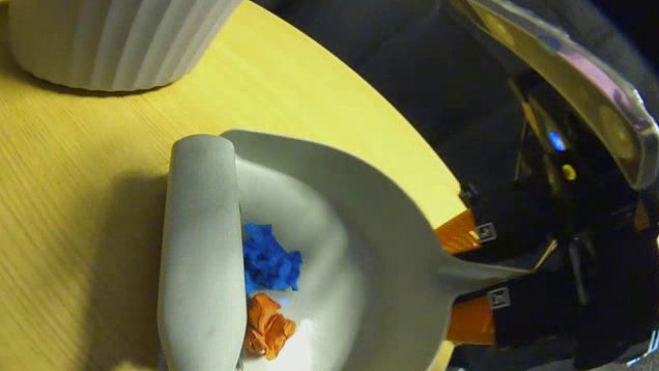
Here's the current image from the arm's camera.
Does the point at [205, 312] appear closer to the camera than the point at [251, 116] in this picture? Yes.
What's the distance to the point at [144, 184] from the camera position? [inches] No need to be exact. Roughly 7 inches from the viewpoint.
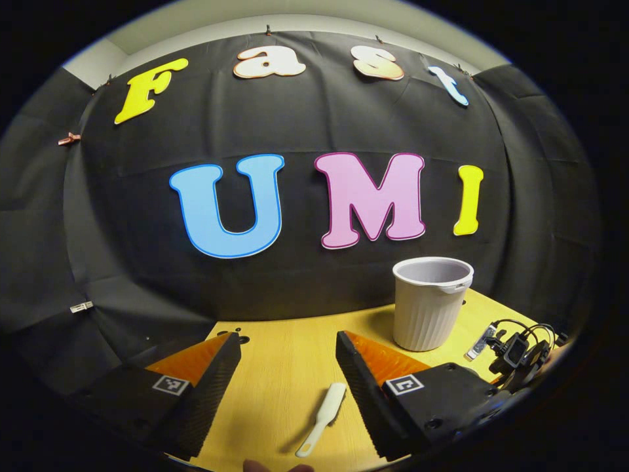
Does the point at [196, 284] appear closer to the camera than the point at [246, 133] in this picture? No.
What's the distance to the point at [216, 153] from the camera position? [inches] No need to be exact. Roughly 19 inches from the viewpoint.
